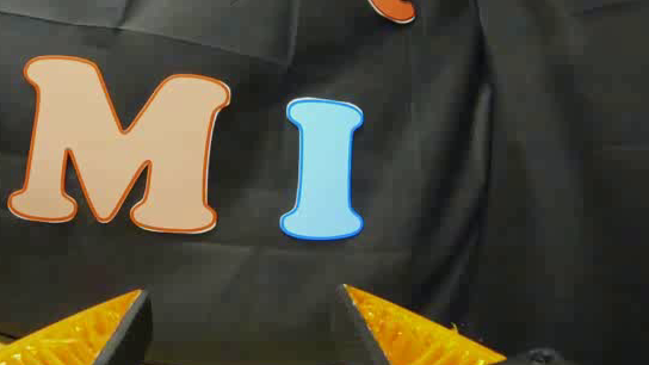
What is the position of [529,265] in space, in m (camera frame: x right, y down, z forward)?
(0.505, 0.240, 0.817)

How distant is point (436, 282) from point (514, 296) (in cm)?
21.9

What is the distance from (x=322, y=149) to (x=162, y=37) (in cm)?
35.7

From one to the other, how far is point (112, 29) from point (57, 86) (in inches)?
5.52

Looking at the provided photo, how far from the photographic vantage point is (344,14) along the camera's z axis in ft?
2.378

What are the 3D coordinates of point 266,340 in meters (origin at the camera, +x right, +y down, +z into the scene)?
(-0.092, 0.340, 0.658)

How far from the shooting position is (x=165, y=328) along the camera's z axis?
572 mm

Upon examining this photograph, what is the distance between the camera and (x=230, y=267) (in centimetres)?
61.0

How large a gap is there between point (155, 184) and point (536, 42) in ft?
3.200

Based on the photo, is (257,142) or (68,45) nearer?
(68,45)

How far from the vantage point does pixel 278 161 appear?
2.151ft

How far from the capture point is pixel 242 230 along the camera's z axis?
0.619m

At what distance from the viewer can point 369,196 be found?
29.66 inches

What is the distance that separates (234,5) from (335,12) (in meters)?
0.225

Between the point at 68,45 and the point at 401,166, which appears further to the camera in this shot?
the point at 401,166

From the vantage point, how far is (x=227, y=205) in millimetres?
606

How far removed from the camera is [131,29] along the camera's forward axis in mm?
503

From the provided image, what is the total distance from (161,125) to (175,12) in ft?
0.734

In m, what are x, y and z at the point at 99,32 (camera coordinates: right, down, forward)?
(-0.348, -0.264, 0.479)

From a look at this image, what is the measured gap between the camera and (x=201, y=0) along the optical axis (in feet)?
1.836
